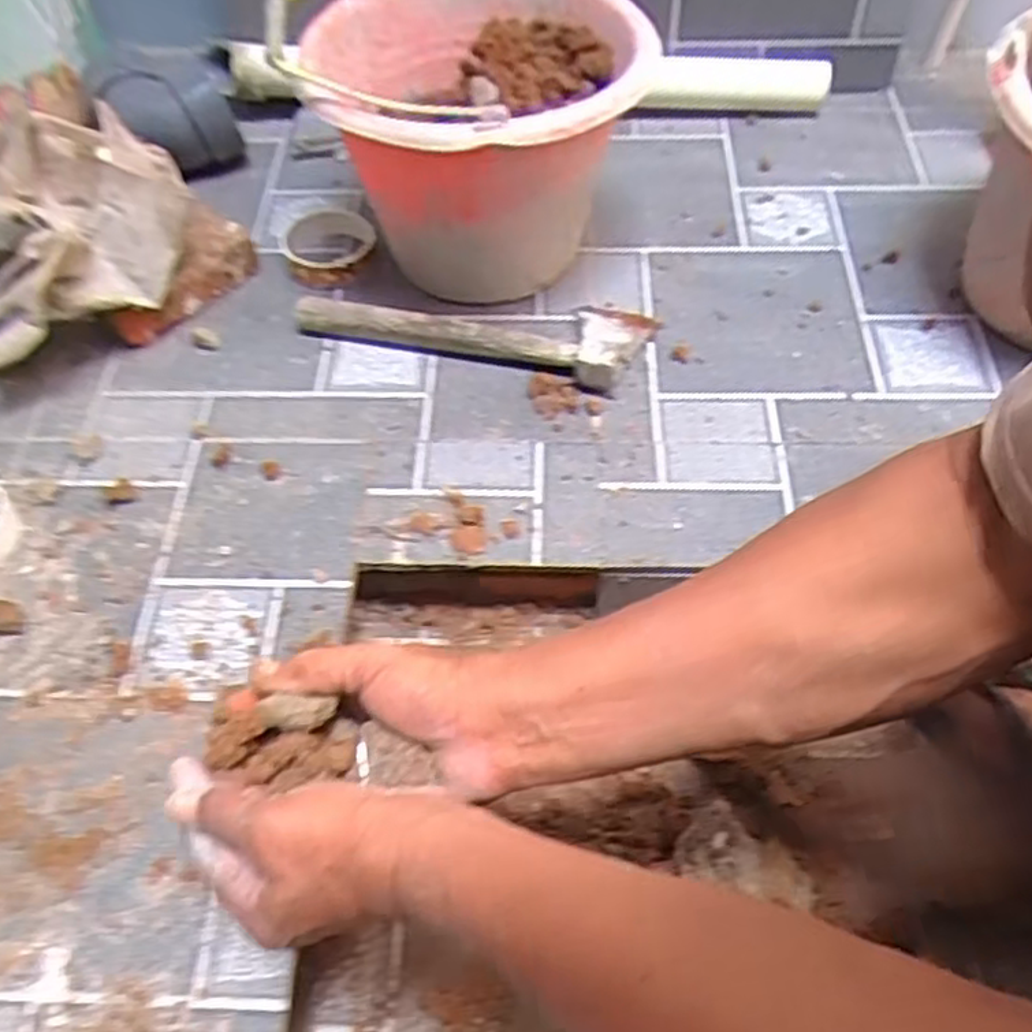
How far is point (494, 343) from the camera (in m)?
0.773
